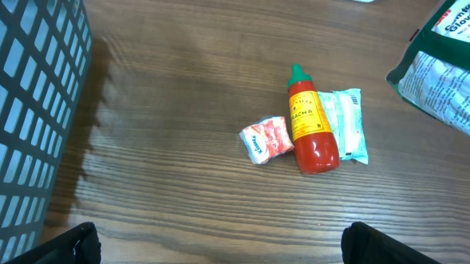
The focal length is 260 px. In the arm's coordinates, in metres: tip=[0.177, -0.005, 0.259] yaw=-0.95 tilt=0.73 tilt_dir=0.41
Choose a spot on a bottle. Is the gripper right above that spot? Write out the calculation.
Bottle: pixel (317, 154)
Where the gripper would land: (186, 217)
Offset right in the image ≈ 0.172 m
Offset up in the image ≈ 0.086 m
Image right, in the arm's axes = (cos(yaw), sin(yaw)) = (cos(-0.95), sin(-0.95)) = (0.582, -0.813)
Image up, in the arm's axes = (-sin(yaw), cos(yaw)) = (0.813, 0.582)
Move = offset right × image right + offset up × image up = 0.172 × (0.582, -0.813) + 0.086 × (0.813, 0.582) = (0.170, -0.090) m
Goal = tip + move = (0.177, -0.005) + (0.170, -0.090) = (0.347, -0.095) m
Length of the move = √(0.170² + (-0.090)²) = 0.192 m
Lined up (within 0.02 m)? 0.192 ≥ 0.02, so no
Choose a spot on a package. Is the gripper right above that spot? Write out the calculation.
Package: pixel (266, 138)
Where the gripper would land: (186, 217)
Offset right in the image ≈ 0.108 m
Offset up in the image ≈ 0.111 m
Image right, in the arm's axes = (cos(yaw), sin(yaw)) = (cos(-0.95), sin(-0.95)) = (0.582, -0.813)
Image up, in the arm's axes = (-sin(yaw), cos(yaw)) = (0.813, 0.582)
Move = offset right × image right + offset up × image up = 0.108 × (0.582, -0.813) + 0.111 × (0.813, 0.582) = (0.153, -0.023) m
Goal = tip + move = (0.177, -0.005) + (0.153, -0.023) = (0.330, -0.028) m
Length of the move = √(0.153² + (-0.023)²) = 0.155 m
Lined up (within 0.02 m)? 0.155 ≥ 0.02, so no
